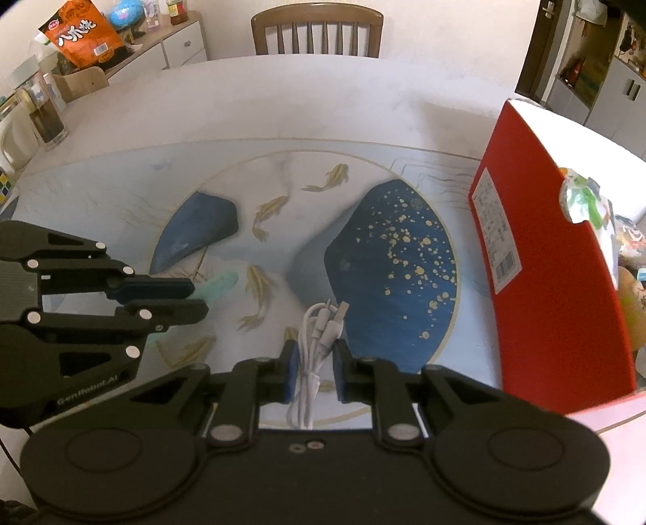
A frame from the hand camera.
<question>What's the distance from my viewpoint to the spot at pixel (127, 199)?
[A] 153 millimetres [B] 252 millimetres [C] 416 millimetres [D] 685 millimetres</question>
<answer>[B] 252 millimetres</answer>
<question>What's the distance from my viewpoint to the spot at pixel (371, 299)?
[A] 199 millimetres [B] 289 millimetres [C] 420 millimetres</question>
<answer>[A] 199 millimetres</answer>
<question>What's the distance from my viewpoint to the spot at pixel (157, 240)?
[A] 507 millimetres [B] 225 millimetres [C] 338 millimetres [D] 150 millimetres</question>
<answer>[B] 225 millimetres</answer>
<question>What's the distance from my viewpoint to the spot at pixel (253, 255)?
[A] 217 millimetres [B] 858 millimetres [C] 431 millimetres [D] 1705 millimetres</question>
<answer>[A] 217 millimetres</answer>
